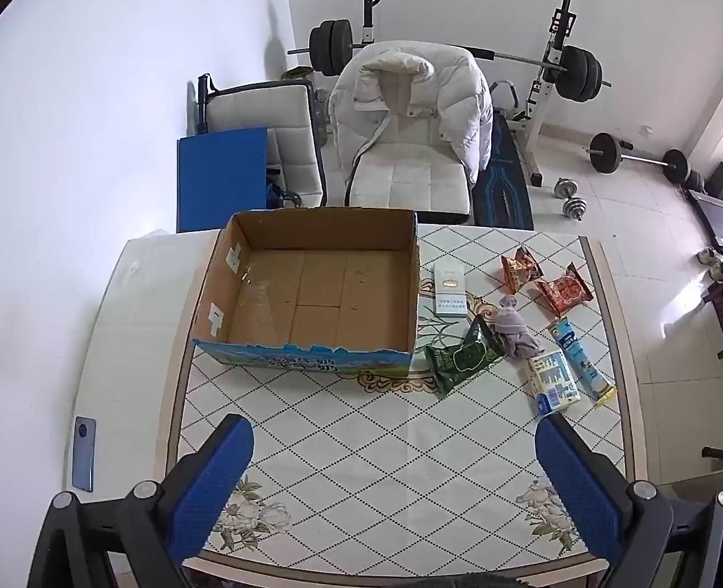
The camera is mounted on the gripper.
Distance (the surface at 637,305, the surface at 516,303)	1.362 m
farther target (the surface at 358,268, the surface at 376,451)	The surface at 358,268
depth diff the surface at 657,440 - the surface at 516,303	0.432 m
depth at the surface at 637,305	1.323 m
the surface at 622,104 distance from viewpoint	1.606 m
d(the surface at 622,104, the surface at 358,268)	2.432 m
distance from the surface at 657,440 to the surface at 376,451	1.439 m
